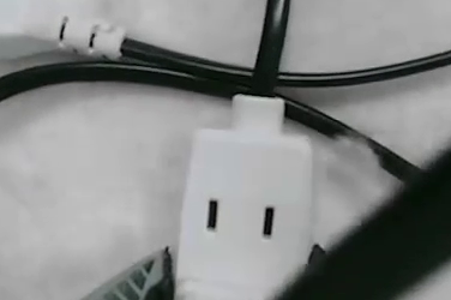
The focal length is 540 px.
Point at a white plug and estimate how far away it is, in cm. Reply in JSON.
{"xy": [247, 210], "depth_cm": 10.8}
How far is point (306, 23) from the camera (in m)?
0.13
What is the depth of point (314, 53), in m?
0.13
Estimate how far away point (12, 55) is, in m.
0.13
